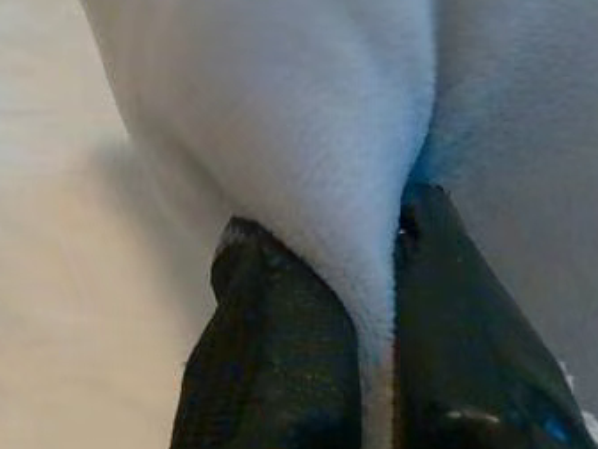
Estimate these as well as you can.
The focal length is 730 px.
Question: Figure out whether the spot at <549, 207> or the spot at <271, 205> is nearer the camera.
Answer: spot at <271, 205>

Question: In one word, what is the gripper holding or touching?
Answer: Fabric

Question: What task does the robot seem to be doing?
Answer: Picking up or folding cloth

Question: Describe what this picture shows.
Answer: Two black gripper fingers pinch a fold of soft, light grey fabric, with a pale cream surface on the left.

